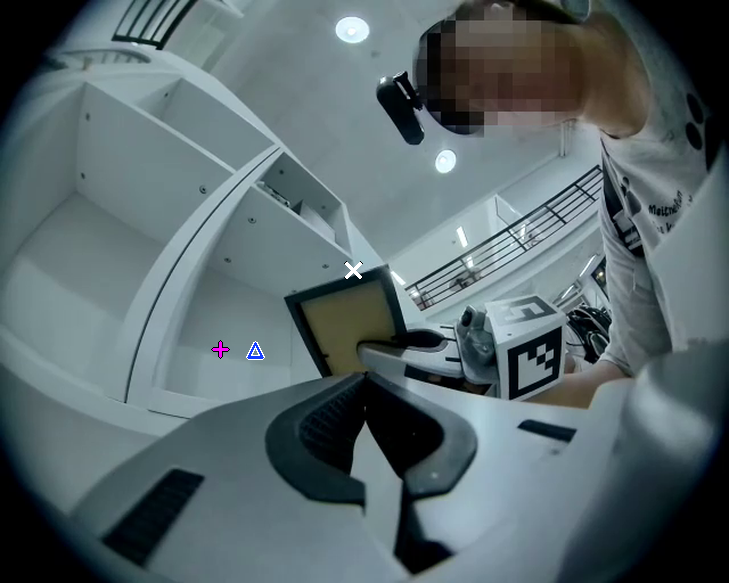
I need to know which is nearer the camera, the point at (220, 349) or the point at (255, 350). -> The point at (220, 349)
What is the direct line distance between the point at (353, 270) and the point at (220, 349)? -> 0.344 metres
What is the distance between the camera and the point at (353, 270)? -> 0.411 metres
